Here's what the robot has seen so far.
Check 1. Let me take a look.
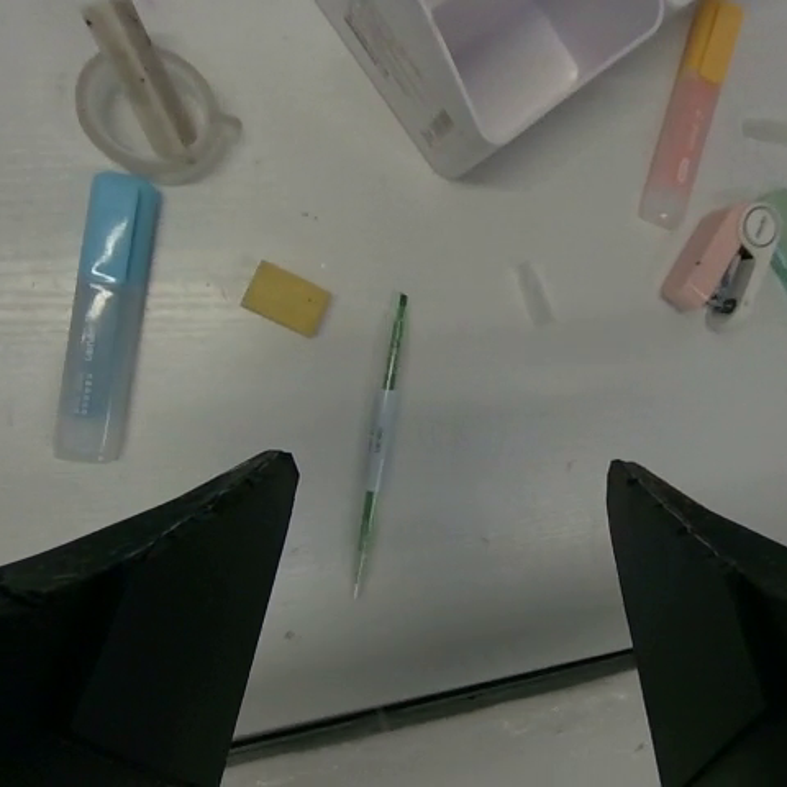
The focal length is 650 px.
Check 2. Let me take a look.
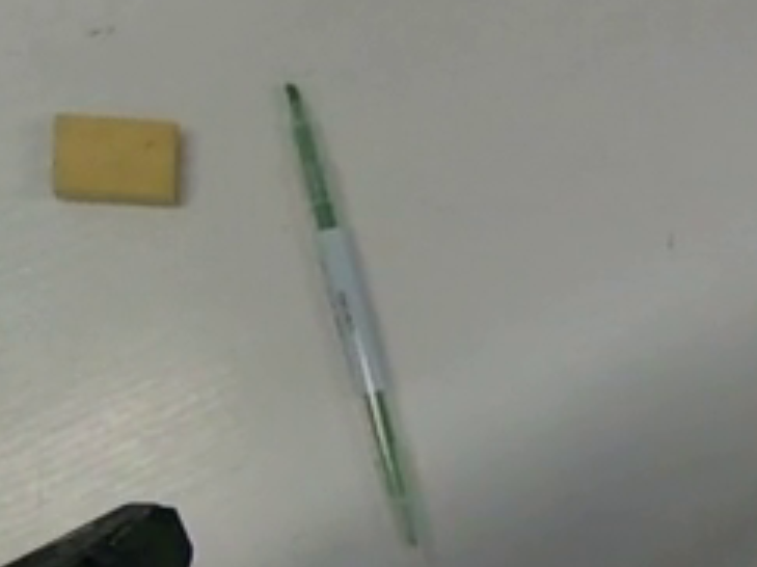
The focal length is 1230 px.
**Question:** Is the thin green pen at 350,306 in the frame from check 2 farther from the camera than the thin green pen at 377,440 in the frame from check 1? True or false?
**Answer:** true

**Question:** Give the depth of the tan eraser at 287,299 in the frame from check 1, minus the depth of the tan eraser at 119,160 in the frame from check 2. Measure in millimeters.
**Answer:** -55 millimeters

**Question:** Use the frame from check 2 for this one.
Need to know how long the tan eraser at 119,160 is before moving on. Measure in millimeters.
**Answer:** 34 millimeters

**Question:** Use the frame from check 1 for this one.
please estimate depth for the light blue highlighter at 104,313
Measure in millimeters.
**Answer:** 257 millimeters

